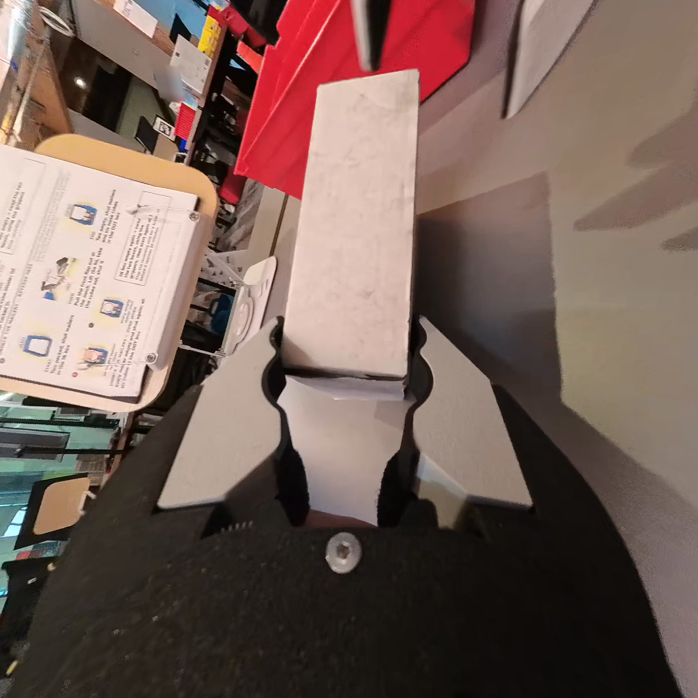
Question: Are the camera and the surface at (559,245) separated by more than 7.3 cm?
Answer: Yep.

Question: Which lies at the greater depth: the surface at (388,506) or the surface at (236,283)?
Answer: surface at (236,283)

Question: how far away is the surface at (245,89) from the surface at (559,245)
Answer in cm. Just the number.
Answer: 580.5

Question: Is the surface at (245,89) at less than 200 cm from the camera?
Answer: Nope.

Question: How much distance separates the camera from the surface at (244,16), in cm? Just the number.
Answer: 192.7

